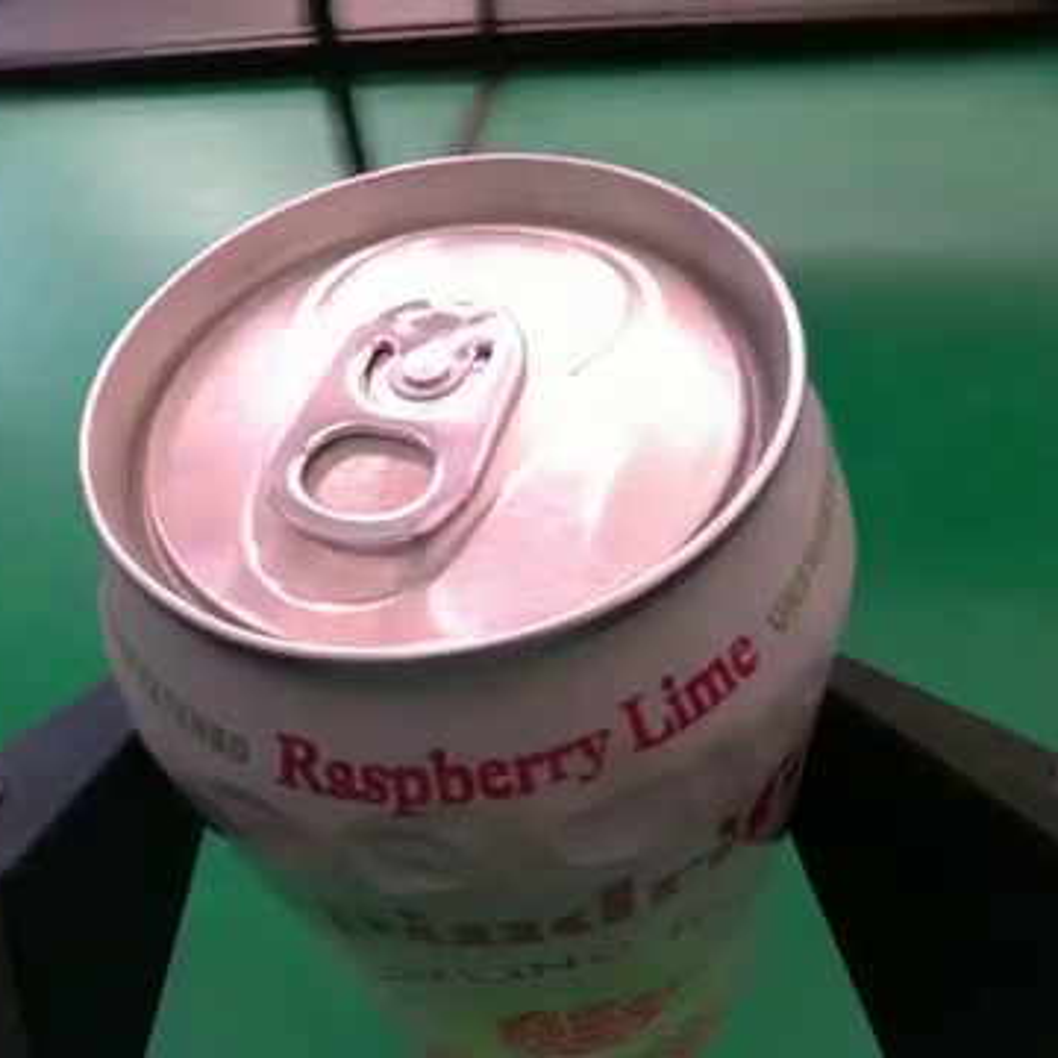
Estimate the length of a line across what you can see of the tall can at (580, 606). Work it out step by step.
Real size ≈ 6.1 cm
Edge pixels: (101, 606), (844, 606)
Apparent size = 844 - 101 = 743 px
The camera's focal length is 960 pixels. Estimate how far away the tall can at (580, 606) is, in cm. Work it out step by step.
Depth = focal length * real size / apparent size = 960 * 6.1 / 743 = 7.9 cm
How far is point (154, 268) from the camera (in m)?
0.442
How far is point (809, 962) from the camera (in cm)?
22.2
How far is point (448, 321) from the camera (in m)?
0.084
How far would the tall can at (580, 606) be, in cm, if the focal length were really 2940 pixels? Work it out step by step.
Depth = focal length * real size / apparent size = 2940 * 6.1 / 743 = 24.1 cm
